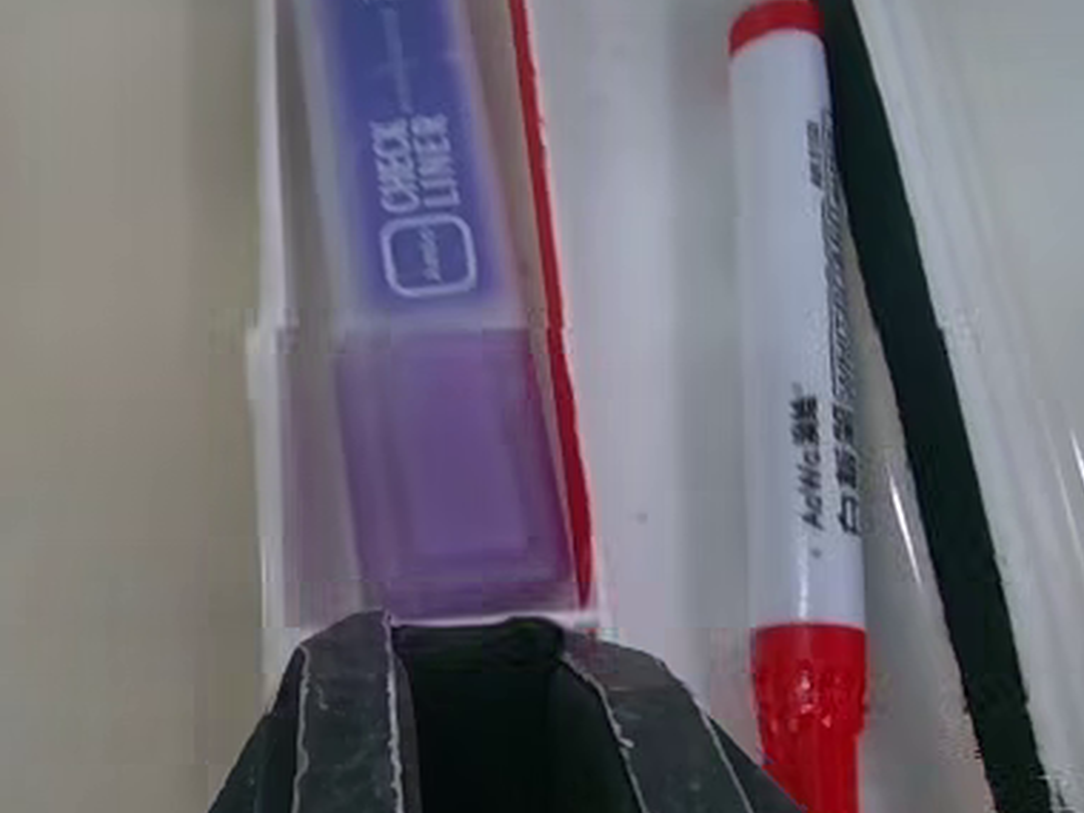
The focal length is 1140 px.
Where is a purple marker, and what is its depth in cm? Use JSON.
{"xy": [443, 423], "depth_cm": 13.9}
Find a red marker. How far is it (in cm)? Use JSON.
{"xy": [794, 278], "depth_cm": 14.9}
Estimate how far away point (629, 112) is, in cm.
16.5
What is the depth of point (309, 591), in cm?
14.1
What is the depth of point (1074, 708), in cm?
12.8
